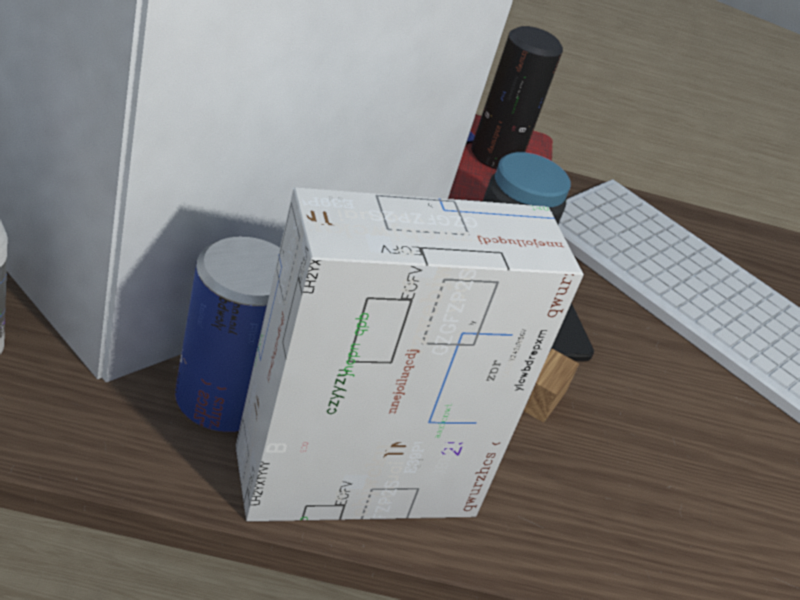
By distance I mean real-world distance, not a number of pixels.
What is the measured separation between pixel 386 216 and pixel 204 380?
7.38 inches

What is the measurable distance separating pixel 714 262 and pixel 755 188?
2167 millimetres

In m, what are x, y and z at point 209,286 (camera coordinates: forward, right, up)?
(0.681, -0.116, 0.008)

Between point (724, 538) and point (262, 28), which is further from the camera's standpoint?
point (724, 538)

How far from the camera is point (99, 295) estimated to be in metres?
0.723

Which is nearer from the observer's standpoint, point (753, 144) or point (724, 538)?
point (724, 538)

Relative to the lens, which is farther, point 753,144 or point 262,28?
point 753,144

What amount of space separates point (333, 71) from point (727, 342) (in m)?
0.431

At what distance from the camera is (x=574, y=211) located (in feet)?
3.435

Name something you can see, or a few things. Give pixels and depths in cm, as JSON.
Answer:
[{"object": "keyboard", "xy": [689, 289], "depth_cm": 99.3}, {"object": "can", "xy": [516, 94], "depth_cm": 104.8}]

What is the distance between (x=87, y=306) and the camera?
740 mm

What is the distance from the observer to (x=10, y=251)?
2.647 ft

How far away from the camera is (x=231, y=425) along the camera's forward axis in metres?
0.745

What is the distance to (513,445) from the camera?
0.812 meters

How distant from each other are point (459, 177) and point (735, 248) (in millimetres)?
282

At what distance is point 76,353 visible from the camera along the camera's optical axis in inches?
30.50

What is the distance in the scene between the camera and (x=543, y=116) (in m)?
3.100

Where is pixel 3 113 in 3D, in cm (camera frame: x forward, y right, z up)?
(74.8, -26.5, 12.5)
